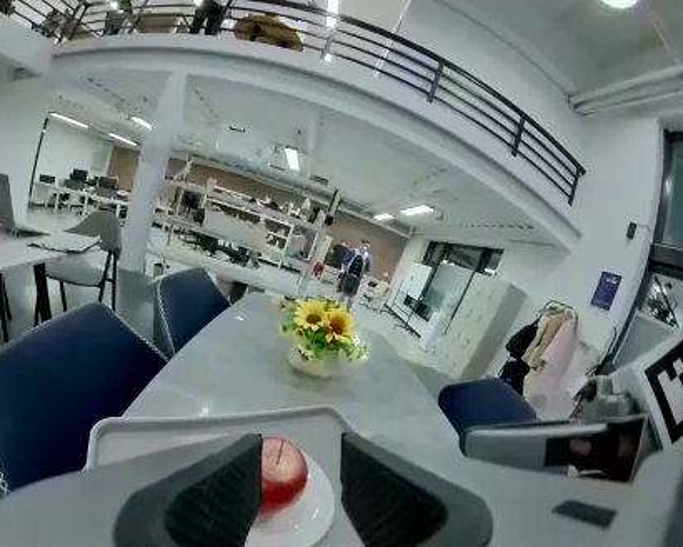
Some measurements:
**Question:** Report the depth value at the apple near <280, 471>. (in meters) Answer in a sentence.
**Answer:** From the lens, the apple near <280, 471> is about 0.190m away.

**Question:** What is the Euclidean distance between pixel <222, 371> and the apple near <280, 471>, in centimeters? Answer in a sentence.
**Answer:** From pixel <222, 371> to the apple near <280, 471> it is 30.2cm.

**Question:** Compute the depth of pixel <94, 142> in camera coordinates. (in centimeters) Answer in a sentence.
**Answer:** Pixel <94, 142> sits 371.9cm from the camera.

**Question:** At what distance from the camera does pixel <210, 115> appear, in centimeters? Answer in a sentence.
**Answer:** The camera is separated from pixel <210, 115> by 357.0cm.

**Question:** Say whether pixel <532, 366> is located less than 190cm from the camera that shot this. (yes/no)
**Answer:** No.

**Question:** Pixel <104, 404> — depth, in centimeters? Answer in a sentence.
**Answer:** From the viewpoint of this photo, pixel <104, 404> is 25.6cm away.

